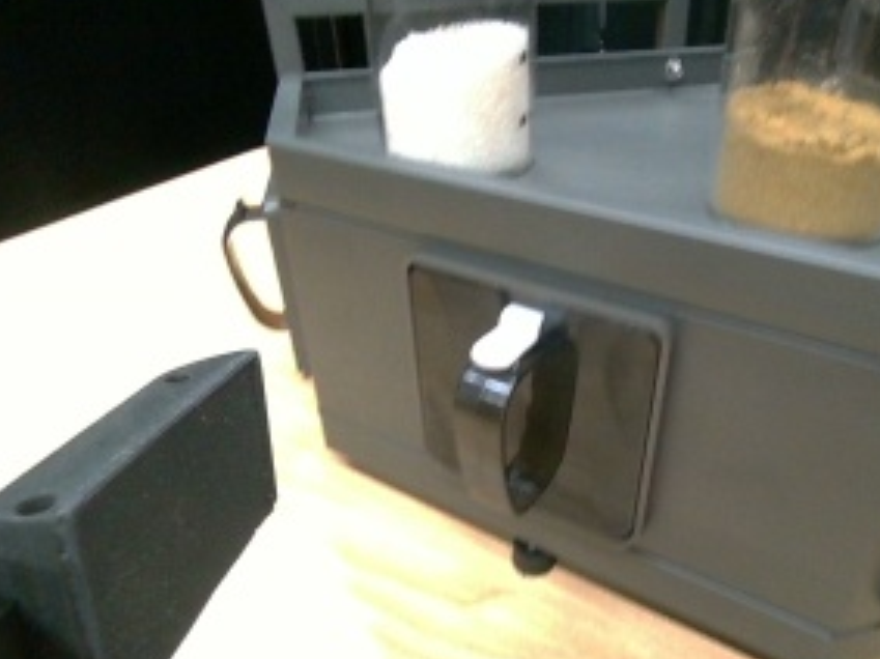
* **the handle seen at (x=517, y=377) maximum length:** 47 millimetres.
